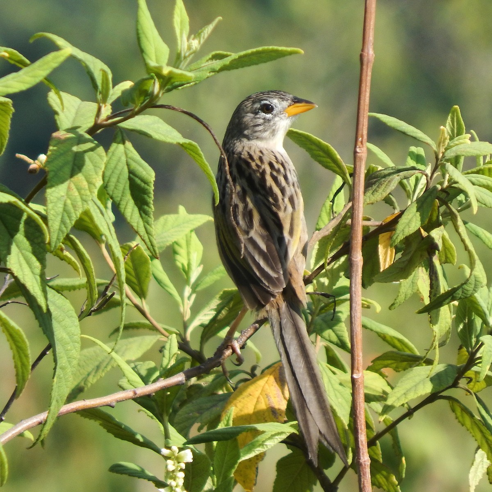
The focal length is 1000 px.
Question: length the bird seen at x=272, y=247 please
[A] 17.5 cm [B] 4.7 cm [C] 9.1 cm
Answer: A

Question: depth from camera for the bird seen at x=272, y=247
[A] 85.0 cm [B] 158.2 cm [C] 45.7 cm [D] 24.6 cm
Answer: C

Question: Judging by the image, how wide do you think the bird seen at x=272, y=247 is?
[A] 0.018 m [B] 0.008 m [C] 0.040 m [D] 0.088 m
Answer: C

